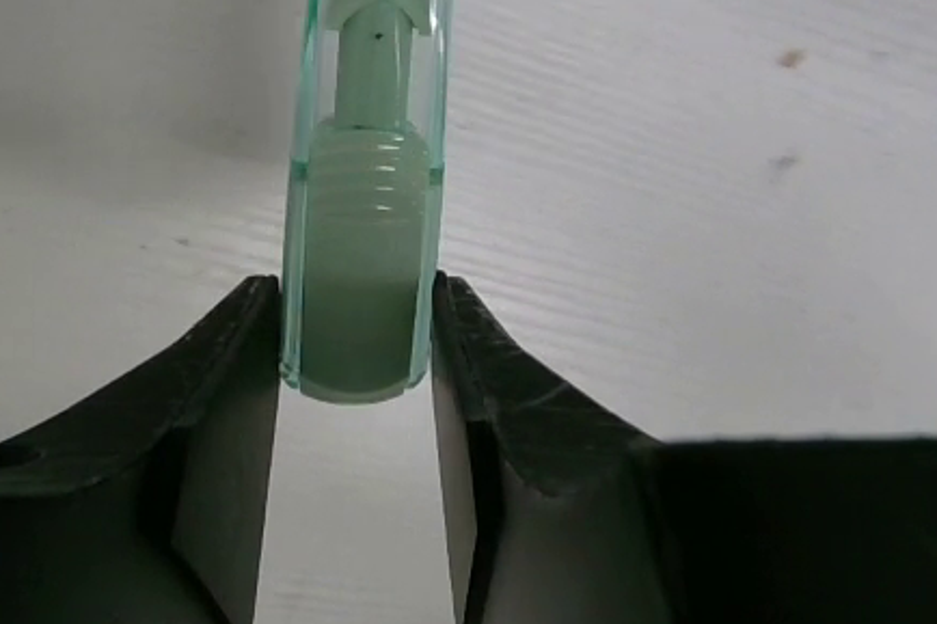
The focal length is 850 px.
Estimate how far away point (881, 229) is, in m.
0.227
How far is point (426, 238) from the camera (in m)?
0.135
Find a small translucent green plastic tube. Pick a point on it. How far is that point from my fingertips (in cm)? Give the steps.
Where the fingertips would meet: pixel (350, 294), depth ≈ 14.9 cm
Small translucent green plastic tube: pixel (365, 184), depth ≈ 12.9 cm
Forward = object depth − fingertip depth = 12.9 − 14.9 = -2.0 cm
Right of the fingertips ≈ 0.3 cm
Down from the fingertips ≈ -1.9 cm
Total distance = √(forward² + right² + down²) = √((-2.0)² + 0.3² + (-1.9)²) = 2.8 cm
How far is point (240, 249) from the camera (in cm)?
19.7
